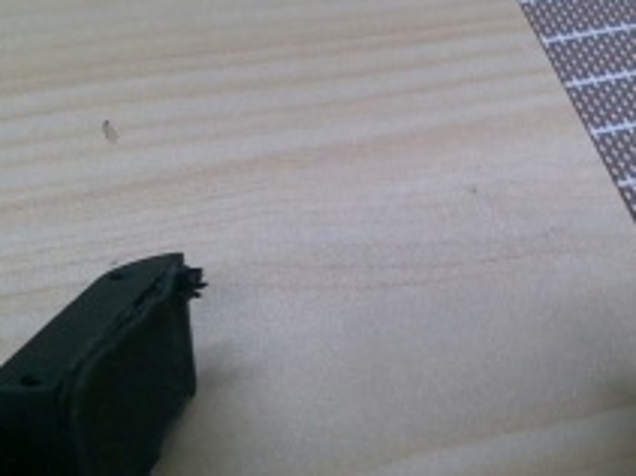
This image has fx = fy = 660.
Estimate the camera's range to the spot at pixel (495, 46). Roughly 13.8 cm.
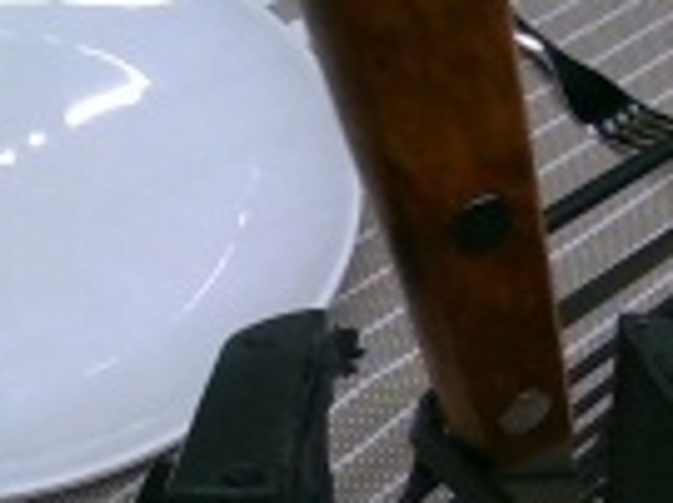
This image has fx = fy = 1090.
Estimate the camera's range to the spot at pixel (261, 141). Roughly 31.5 cm.
